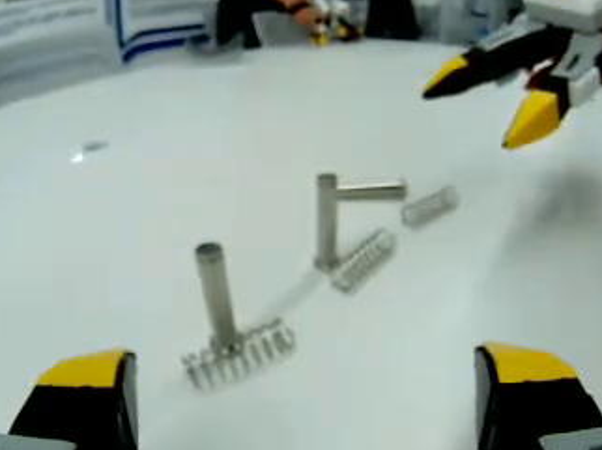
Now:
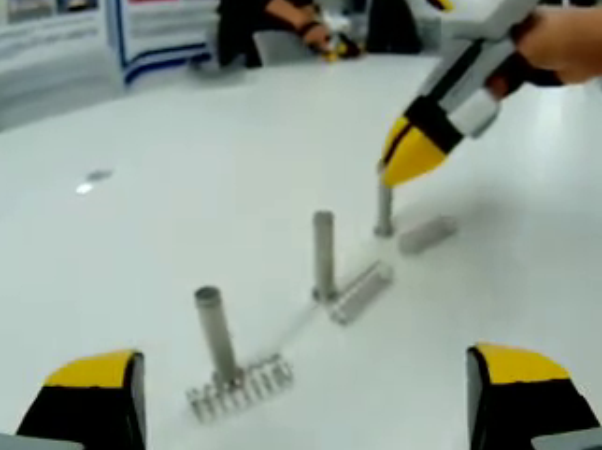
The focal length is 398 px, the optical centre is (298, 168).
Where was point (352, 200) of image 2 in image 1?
[353, 170]
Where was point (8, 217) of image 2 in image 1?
[2, 187]
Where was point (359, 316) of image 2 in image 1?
[362, 284]
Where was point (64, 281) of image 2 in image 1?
[58, 248]
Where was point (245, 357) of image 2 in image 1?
[245, 321]
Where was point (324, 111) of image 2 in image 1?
[323, 89]
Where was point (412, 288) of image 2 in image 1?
[414, 259]
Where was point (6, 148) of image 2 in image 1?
[2, 122]
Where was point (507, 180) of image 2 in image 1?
[507, 160]
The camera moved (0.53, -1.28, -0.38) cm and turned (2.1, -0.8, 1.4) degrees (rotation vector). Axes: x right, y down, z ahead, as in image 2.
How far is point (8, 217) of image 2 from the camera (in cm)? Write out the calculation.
Match in image 1: (2, 187)
Lens distortion: too large to triangulate
Estimated depth ≈ 35.1 cm
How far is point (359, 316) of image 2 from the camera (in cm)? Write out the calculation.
Match in image 1: (362, 284)
Lens distortion: too large to triangulate
Estimated depth ≈ 22.0 cm
